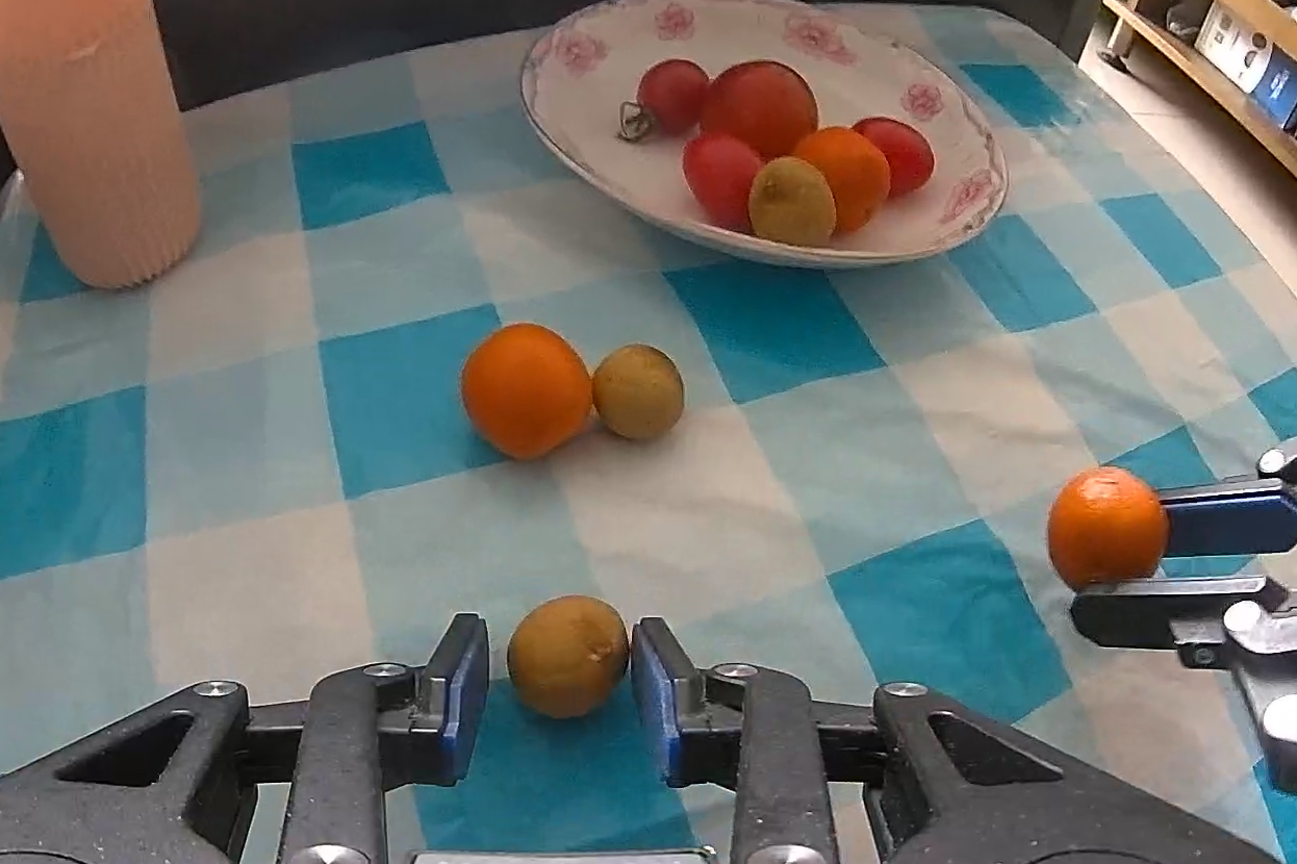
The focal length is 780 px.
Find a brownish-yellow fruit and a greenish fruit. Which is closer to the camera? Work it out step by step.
Brownish-yellow fruit: pixel (568, 654), depth ~ 14.3 cm
Greenish fruit: pixel (637, 390), depth ~ 18.9 cm
Comparison: 14.3 < 18.9
Closer: brownish-yellow fruit
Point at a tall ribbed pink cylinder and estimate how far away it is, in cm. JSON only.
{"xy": [54, 14], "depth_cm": 14.6}
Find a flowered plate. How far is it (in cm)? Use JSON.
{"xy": [772, 14], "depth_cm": 29.2}
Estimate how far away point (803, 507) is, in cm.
19.4
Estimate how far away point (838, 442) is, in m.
0.205
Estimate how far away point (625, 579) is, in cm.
18.2
